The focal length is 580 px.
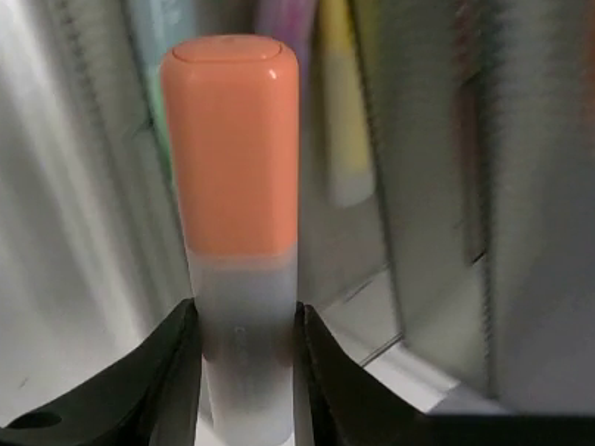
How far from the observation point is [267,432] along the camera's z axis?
15.2 centimetres

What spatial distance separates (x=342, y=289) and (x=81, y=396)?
25.6 centimetres

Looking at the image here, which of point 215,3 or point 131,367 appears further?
point 215,3

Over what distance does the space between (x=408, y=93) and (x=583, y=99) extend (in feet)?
0.19

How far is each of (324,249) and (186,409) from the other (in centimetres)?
20.6

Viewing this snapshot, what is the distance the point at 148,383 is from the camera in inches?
3.46

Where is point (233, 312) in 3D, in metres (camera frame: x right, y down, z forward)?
(-0.014, 0.020, 0.127)

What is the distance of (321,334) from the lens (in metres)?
0.12

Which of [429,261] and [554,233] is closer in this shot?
[554,233]

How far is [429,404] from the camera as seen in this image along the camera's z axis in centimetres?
45.2

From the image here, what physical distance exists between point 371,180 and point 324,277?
0.07 metres

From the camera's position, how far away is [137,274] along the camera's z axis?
241 mm

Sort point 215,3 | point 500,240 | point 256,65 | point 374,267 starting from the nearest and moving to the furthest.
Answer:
point 256,65
point 500,240
point 215,3
point 374,267

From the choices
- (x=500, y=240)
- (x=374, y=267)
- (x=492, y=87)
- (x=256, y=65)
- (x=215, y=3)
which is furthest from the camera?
(x=374, y=267)

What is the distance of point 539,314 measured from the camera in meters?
0.20

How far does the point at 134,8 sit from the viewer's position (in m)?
0.20

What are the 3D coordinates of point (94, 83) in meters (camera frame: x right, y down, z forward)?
(-0.072, -0.050, 0.205)

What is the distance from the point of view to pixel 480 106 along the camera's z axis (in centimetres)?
17.5

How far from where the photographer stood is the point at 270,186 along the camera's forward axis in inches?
4.21

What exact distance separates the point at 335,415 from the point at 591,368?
0.15 m

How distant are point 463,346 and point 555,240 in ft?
0.28

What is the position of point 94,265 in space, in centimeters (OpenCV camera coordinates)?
(-8.1, 1.7, 22.6)

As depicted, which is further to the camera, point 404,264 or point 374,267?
point 374,267
